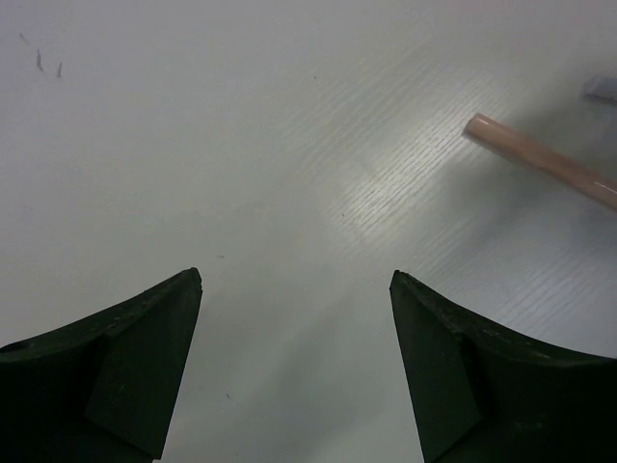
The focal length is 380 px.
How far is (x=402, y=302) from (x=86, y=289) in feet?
0.745

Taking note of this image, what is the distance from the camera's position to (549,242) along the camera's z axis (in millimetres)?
250

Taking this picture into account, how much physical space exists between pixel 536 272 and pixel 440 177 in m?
0.089

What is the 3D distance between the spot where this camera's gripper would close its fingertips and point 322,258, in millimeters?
107

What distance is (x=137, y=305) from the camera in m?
0.105

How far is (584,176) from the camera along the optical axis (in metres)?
0.249

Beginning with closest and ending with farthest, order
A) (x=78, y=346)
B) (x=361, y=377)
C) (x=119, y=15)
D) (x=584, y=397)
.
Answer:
1. (x=584, y=397)
2. (x=78, y=346)
3. (x=361, y=377)
4. (x=119, y=15)

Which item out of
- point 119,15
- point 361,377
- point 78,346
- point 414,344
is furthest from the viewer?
point 119,15

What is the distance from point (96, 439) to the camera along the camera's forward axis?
0.081 metres

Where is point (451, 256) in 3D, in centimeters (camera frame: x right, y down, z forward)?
(9.3, 1.6, 25.2)

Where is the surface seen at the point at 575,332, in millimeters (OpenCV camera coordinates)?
(173, 66, 246)

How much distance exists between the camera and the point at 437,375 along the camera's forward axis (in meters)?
0.096

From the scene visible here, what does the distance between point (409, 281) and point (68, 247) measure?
242mm

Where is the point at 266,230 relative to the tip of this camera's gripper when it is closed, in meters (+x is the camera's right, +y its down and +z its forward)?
(-0.024, -0.020, 0.108)

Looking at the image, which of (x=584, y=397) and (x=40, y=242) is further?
(x=40, y=242)

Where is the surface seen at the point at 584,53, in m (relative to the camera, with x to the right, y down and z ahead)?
(0.188, -0.123, 0.259)

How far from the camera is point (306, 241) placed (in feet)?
0.840

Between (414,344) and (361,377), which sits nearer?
(414,344)

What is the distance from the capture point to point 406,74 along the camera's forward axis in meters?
0.262

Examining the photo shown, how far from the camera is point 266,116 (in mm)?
263

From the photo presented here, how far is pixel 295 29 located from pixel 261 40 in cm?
2.5

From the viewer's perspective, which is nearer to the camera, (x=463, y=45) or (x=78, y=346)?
(x=78, y=346)

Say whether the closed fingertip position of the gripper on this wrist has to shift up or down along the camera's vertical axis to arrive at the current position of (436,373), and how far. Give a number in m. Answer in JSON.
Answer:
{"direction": "down", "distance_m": 0.018}

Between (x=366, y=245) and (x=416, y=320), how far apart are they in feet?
0.466

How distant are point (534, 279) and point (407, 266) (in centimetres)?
8.5

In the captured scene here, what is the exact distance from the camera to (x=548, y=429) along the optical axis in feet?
0.182

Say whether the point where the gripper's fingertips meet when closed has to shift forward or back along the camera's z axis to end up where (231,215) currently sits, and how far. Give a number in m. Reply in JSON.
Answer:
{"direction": "forward", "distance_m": 0.110}
